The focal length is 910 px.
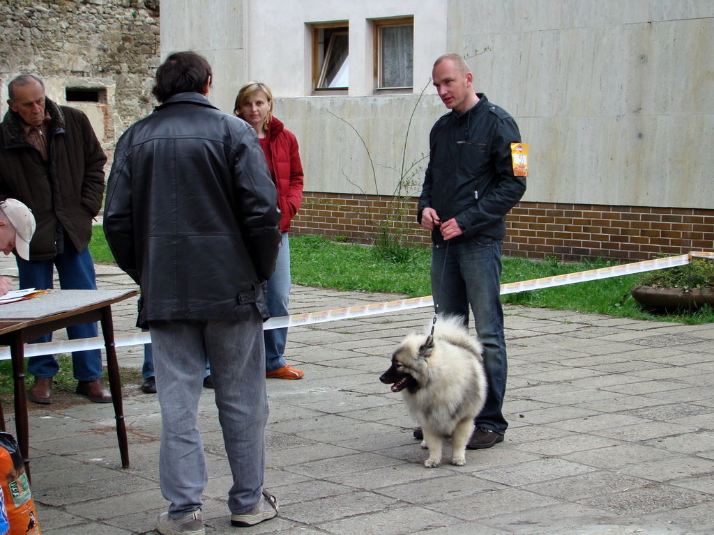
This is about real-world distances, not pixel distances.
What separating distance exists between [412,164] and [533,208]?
6.73ft

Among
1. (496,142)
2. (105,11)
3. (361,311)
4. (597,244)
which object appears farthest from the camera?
(105,11)

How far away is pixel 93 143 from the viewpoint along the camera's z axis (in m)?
6.21

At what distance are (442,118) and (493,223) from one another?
741 millimetres

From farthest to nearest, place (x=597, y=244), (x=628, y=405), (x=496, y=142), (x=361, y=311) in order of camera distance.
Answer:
(x=597, y=244) > (x=361, y=311) > (x=628, y=405) > (x=496, y=142)

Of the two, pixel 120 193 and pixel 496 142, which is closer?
pixel 120 193

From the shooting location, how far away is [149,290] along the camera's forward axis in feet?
12.0

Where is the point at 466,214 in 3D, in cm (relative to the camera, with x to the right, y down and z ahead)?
(59, -28, 485)

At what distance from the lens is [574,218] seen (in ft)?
39.6

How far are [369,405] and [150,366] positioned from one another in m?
1.59

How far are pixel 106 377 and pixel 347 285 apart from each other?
4.56 meters

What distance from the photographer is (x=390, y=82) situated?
1410 cm

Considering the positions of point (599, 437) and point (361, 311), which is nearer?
point (599, 437)

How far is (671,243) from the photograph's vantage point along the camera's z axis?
36.9 ft

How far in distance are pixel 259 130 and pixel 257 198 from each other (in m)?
2.90

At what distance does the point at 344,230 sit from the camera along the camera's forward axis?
14664 mm

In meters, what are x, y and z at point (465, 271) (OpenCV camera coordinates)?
(0.59, 0.02, 4.98)

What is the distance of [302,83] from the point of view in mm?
14656

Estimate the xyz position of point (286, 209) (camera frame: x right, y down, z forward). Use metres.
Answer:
(-0.50, -0.42, 6.50)

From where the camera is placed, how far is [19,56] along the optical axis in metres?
21.2

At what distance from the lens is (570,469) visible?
453cm

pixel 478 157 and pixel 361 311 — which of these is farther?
pixel 361 311

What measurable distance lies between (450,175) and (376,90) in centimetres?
951
